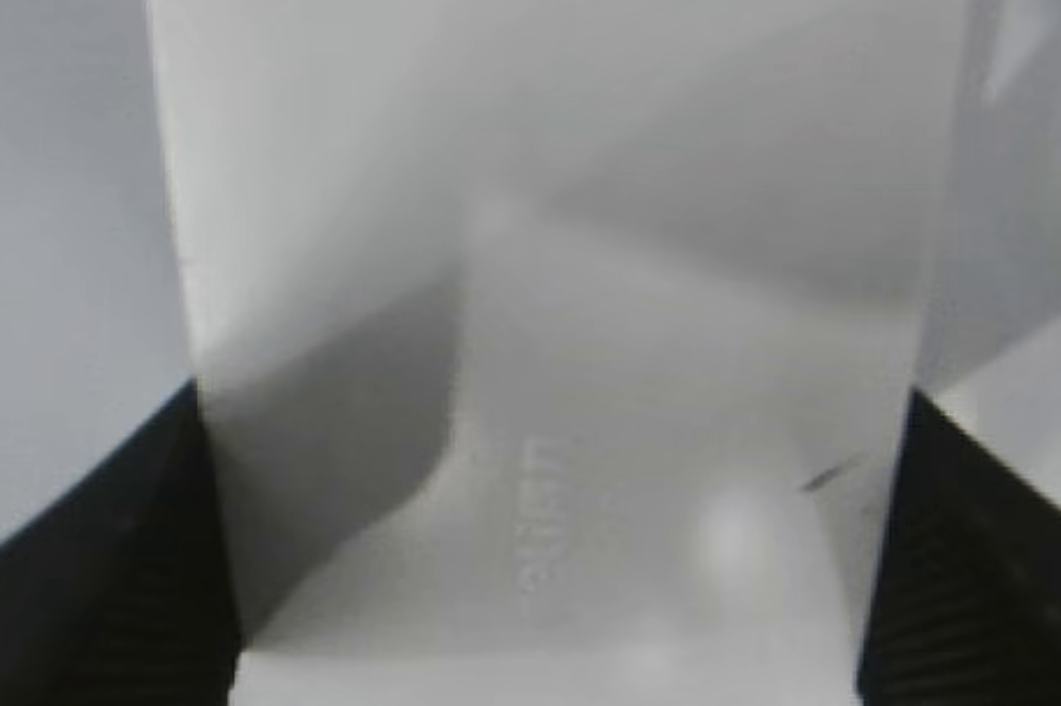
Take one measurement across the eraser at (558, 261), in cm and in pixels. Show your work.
Actual span ≈ 6.4 cm
Edges: (179, 261), (922, 261)
Apparent span = 922 − 179 = 743 px
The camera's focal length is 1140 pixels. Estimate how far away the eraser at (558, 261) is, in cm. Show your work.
Depth = focal length × actual span ÷ apparent span = 1140 × 6.4 ÷ 743 = 9.8 cm
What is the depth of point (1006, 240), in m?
0.110
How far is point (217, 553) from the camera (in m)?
0.100
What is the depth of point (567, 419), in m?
0.105
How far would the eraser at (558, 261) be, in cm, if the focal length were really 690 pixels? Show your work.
Depth = focal length × actual span ÷ apparent span = 690 × 6.4 ÷ 743 = 5.9 cm
